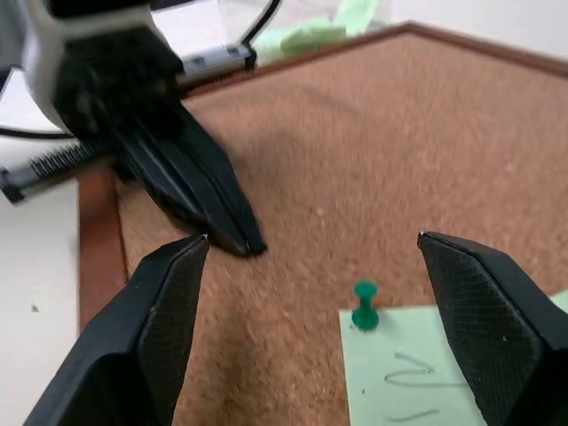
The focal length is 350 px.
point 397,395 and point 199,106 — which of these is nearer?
point 397,395

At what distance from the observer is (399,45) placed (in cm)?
27.8

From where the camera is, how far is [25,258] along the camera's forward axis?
0.544 feet

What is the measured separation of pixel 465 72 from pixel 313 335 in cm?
20.9

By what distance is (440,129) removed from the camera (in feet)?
0.591

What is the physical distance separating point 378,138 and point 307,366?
0.123m

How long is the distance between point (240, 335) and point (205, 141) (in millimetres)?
76

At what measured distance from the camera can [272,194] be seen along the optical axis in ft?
0.517

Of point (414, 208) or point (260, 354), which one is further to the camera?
point (414, 208)

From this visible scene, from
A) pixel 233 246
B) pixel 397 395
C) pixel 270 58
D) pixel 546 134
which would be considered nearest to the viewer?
pixel 397 395

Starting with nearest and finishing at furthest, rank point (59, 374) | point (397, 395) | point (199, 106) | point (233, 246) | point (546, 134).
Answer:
point (59, 374) → point (397, 395) → point (233, 246) → point (546, 134) → point (199, 106)

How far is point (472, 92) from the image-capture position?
20.5 centimetres

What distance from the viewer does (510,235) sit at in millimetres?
123

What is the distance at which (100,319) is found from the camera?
0.062 metres

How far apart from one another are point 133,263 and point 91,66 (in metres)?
0.076

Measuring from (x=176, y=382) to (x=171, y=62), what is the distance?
0.120m

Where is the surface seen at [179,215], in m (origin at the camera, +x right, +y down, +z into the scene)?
(-0.038, 0.001, 0.134)

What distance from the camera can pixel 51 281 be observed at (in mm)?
152

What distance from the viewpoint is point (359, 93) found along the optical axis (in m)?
0.222

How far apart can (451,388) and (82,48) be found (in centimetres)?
16.7

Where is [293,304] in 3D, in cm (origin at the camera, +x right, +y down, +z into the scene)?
(0.4, 3.0, 11.5)

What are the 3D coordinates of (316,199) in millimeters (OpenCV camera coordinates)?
(16, -6, 151)

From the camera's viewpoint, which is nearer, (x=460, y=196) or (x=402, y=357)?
(x=402, y=357)
